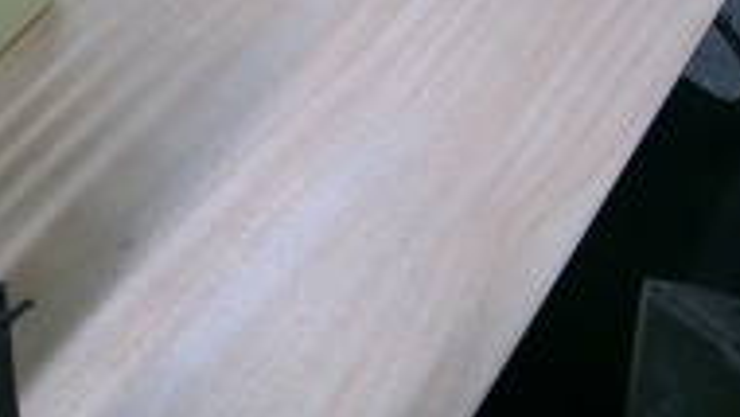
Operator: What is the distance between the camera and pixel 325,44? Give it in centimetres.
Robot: 15.8
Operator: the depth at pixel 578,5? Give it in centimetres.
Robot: 17.1
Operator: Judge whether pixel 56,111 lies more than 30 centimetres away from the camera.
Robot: No
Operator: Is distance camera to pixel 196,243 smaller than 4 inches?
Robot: No
